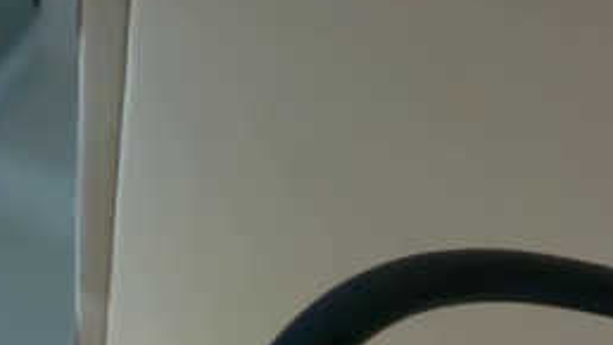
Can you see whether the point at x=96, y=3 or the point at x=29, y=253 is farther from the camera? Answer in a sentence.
That's the point at x=29, y=253.
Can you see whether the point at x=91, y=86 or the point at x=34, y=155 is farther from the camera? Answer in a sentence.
That's the point at x=34, y=155.
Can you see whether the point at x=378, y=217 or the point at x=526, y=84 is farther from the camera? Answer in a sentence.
That's the point at x=378, y=217.
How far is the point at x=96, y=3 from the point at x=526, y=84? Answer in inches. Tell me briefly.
About 9.7 inches apart.
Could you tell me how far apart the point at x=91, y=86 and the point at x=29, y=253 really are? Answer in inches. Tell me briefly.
91.4 inches or so.
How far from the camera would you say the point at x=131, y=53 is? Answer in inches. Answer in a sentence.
That's 18.7 inches.
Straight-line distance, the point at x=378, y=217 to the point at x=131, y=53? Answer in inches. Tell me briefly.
About 7.3 inches.
